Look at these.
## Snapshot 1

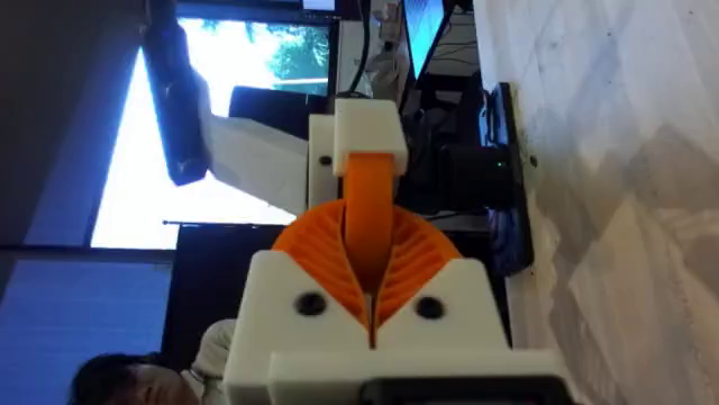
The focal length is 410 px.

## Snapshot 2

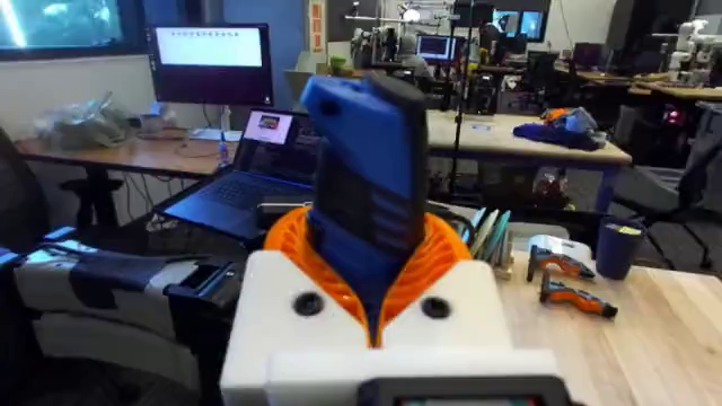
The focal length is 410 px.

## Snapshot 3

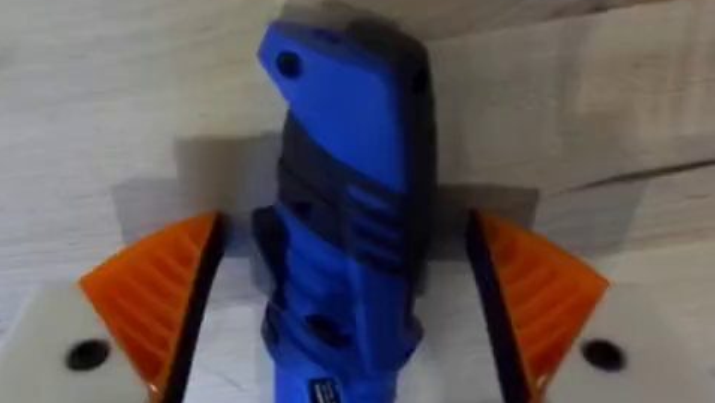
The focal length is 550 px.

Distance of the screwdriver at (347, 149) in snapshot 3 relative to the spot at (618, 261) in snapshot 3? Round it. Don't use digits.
thirteen centimetres
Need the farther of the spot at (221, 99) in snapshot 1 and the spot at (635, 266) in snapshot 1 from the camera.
the spot at (221, 99) in snapshot 1
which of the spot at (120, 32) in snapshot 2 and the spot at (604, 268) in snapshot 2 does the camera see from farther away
the spot at (120, 32) in snapshot 2
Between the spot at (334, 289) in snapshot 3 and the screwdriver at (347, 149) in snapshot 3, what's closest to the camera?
the screwdriver at (347, 149) in snapshot 3
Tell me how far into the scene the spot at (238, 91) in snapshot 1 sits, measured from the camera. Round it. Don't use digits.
thirty-three centimetres
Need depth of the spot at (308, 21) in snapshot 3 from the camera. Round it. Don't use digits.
sixteen centimetres
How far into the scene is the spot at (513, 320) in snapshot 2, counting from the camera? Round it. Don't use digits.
sixty-seven centimetres
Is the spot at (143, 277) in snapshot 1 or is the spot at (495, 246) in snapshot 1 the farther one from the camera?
the spot at (143, 277) in snapshot 1
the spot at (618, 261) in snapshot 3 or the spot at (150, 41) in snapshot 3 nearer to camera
the spot at (150, 41) in snapshot 3
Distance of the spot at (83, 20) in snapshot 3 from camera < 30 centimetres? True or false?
true
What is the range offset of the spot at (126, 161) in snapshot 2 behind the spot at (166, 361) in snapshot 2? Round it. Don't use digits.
one hundred twenty-three centimetres
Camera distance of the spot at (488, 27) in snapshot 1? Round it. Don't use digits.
fifty-one centimetres
